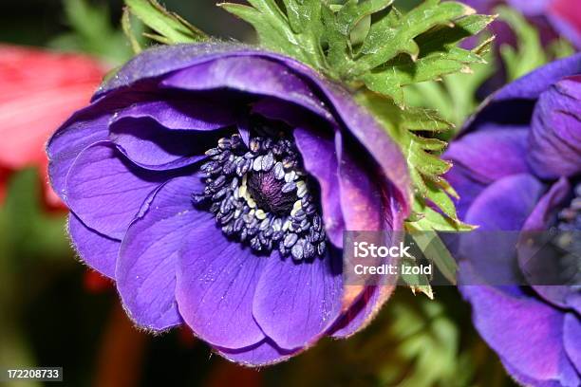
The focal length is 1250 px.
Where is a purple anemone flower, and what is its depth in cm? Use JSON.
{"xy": [230, 196], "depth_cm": 21.1}
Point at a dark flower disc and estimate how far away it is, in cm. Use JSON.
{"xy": [263, 196], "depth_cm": 21.1}
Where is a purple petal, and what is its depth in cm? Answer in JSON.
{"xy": [249, 81], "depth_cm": 17.4}
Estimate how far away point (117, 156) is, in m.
0.203
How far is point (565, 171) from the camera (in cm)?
21.8
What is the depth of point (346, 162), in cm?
18.0
